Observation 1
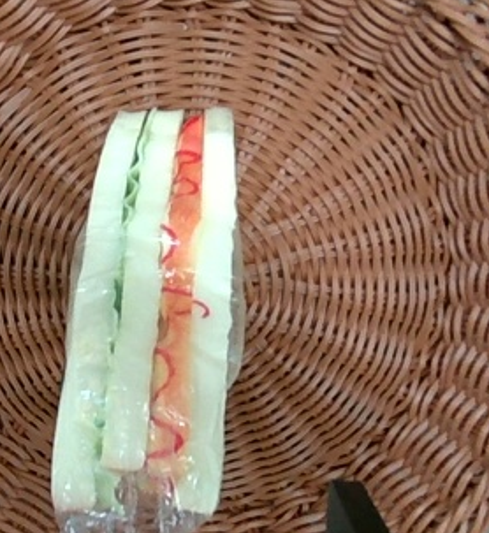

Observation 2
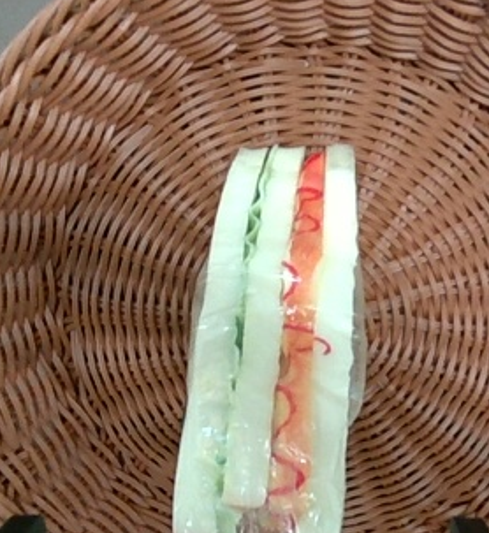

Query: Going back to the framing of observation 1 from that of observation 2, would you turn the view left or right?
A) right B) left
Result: A)
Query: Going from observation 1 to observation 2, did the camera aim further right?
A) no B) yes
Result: A)
